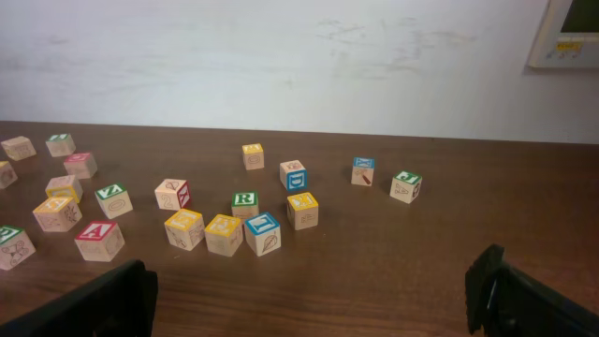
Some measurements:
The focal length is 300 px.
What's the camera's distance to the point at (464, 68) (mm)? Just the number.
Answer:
561
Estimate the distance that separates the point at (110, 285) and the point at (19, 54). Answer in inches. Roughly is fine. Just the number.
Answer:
32
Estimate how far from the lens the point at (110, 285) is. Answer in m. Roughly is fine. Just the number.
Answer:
0.07
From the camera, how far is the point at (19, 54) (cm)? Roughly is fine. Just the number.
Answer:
62
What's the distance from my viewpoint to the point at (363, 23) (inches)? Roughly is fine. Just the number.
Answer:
21
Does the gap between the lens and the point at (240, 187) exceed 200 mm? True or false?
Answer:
True.
